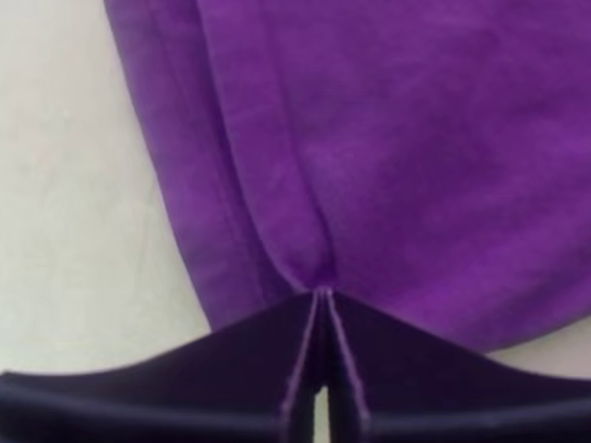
1. how far away is the point at (367, 190) from the camera in this shot
Measure in centimetres. Leave out the unit.
11.9
2. What is the true 3D distance from the shirt near (523, 71) to the point at (156, 137)? Measure in centimetres. Leave out the unit.
10.3
3. depth of the shirt near (523, 71)
Measure in centimetres. Leave out the unit.
12.2
4. The point at (125, 280) and the point at (367, 190): distance? Measure in centimetres. Leave out the unit.
6.8
5. Length of the straight line joining the point at (334, 127) and the point at (480, 308)? Measure in centimetres. Leave out the unit.
6.1
